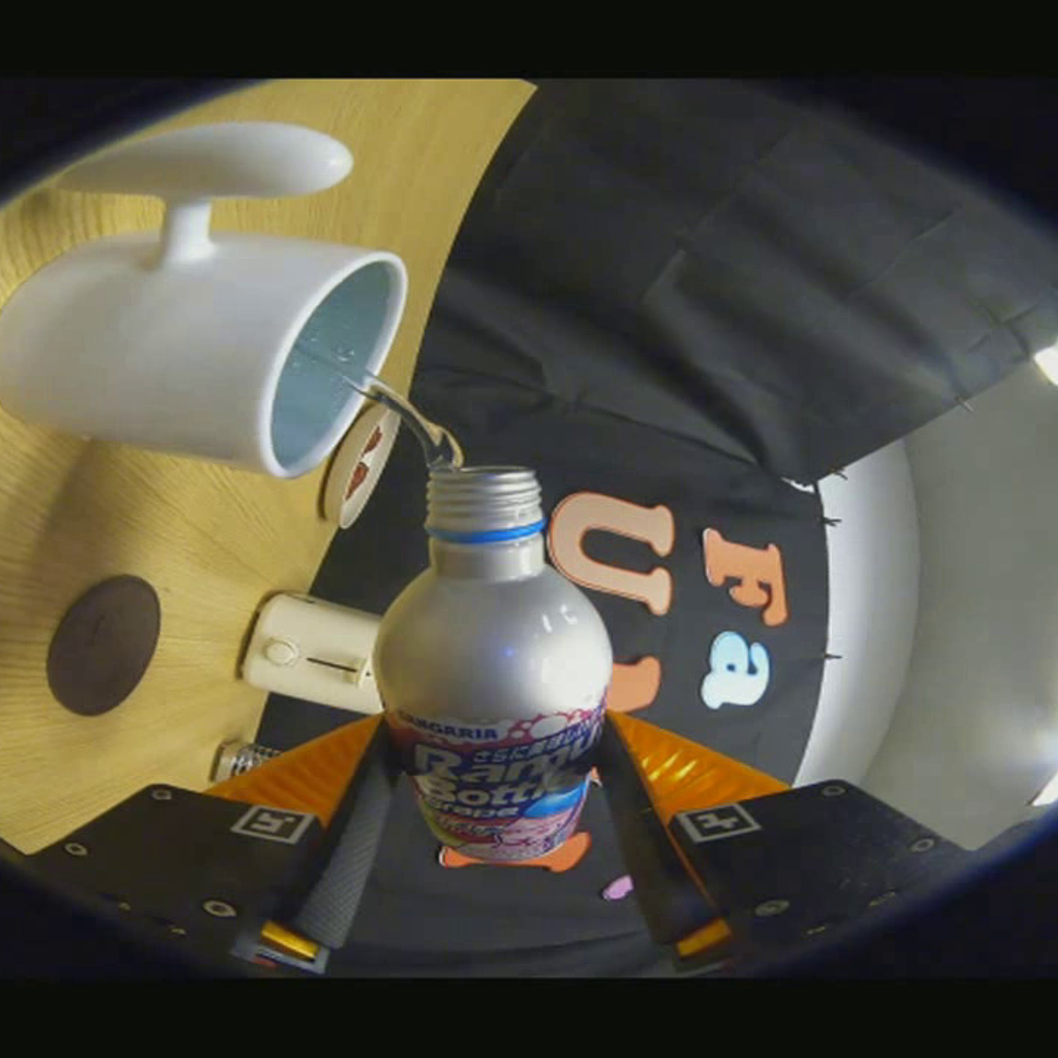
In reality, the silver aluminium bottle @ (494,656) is 0.059 meters wide.
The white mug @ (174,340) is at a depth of 0.058 meters.
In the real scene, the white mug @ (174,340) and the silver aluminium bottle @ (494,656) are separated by 0.095 meters, point to point.
